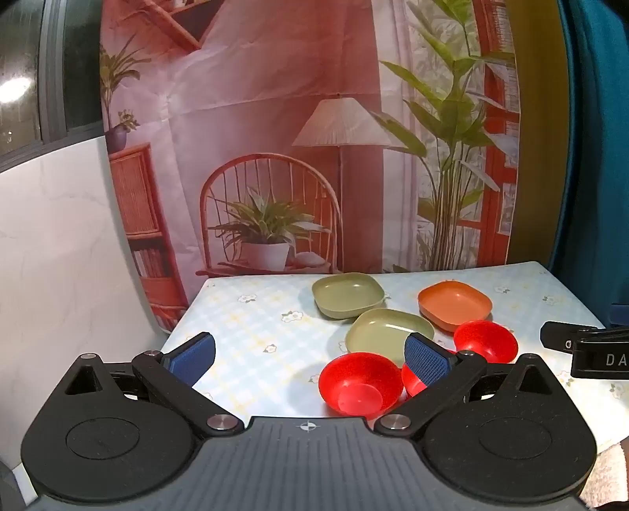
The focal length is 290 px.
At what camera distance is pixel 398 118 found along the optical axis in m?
0.627

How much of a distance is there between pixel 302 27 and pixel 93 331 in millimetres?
1246

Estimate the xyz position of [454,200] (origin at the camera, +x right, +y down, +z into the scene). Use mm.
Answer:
(384, -171, 695)

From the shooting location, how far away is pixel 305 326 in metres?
0.574

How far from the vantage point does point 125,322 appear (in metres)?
1.047

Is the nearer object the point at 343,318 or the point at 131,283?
the point at 343,318

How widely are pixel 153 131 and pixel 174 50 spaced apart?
0.827 ft

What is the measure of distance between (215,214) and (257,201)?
0.451 feet

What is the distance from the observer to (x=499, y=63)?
1.635 ft

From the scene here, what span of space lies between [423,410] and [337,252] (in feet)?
2.499

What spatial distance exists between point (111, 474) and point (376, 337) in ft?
1.668

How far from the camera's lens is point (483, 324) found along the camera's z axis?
0.441 metres

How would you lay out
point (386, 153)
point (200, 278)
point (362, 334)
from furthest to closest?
point (200, 278)
point (386, 153)
point (362, 334)

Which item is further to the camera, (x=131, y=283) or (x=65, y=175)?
(x=131, y=283)

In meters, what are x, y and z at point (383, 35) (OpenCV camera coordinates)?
(0.180, -0.554, 0.530)

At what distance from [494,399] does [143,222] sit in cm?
100.2

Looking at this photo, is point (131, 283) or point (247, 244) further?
point (131, 283)

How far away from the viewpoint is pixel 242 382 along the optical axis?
0.449 meters

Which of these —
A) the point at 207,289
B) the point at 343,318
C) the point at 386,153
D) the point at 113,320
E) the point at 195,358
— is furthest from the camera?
the point at 113,320

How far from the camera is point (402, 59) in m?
0.553

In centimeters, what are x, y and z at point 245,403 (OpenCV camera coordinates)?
(-9.7, 21.2, 40.8)

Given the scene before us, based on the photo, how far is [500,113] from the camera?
22.15 inches

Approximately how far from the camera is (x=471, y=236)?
72.5 cm
